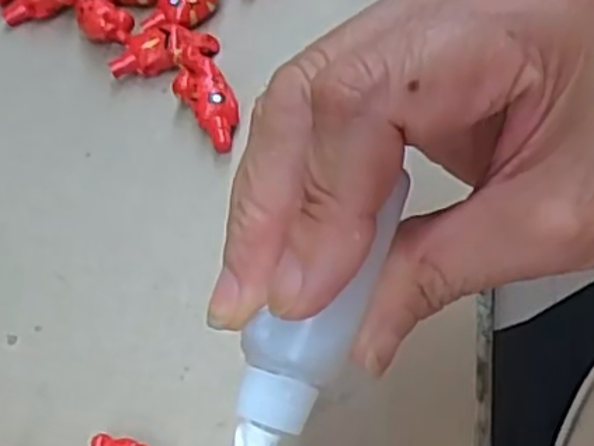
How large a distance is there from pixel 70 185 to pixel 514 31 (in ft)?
0.66

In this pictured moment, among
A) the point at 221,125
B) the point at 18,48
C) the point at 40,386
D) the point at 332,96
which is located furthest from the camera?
the point at 18,48

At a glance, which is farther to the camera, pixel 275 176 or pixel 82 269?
pixel 82 269

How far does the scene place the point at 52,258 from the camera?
293 mm

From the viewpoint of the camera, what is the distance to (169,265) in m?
0.29

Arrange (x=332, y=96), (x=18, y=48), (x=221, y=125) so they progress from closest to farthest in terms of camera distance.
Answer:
1. (x=332, y=96)
2. (x=221, y=125)
3. (x=18, y=48)

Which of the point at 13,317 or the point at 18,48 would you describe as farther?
the point at 18,48

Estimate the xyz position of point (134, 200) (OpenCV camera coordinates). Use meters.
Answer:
(-0.060, -0.008, 0.305)

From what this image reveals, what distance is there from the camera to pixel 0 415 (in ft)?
0.87

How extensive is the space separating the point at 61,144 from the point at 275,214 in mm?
177

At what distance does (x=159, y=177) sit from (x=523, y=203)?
0.17 metres

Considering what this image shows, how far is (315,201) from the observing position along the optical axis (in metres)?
0.16

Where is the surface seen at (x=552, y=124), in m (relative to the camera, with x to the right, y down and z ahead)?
(0.052, -0.020, 0.164)

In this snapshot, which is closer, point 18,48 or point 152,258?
point 152,258

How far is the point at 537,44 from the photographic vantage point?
0.504 feet

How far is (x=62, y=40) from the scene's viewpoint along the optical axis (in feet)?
1.15

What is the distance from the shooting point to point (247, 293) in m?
0.18

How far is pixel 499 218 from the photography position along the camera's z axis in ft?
0.57

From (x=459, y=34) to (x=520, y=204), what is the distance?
4.1cm

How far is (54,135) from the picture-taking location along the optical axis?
0.33 metres

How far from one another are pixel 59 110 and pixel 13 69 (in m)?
0.03

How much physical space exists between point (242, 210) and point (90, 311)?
5.00 inches

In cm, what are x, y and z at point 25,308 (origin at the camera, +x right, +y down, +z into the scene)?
(-9.2, 2.9, 28.3)
